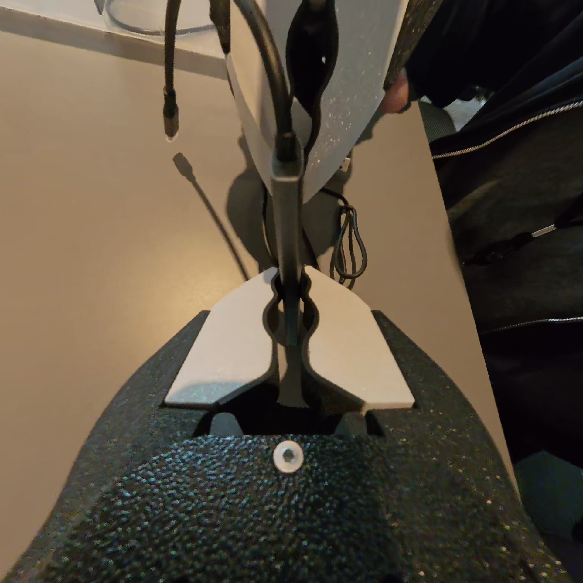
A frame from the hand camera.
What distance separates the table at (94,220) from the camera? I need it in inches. Roughly 6.6 inches
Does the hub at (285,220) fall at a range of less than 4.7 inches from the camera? Yes
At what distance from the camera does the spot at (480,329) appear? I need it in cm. Roughly 25.7 centimeters
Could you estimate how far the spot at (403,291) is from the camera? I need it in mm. Roughly 212 millimeters
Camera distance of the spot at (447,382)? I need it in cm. Roughly 6.8 centimeters
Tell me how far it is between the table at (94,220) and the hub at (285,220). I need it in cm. Roughly 15.7 centimeters
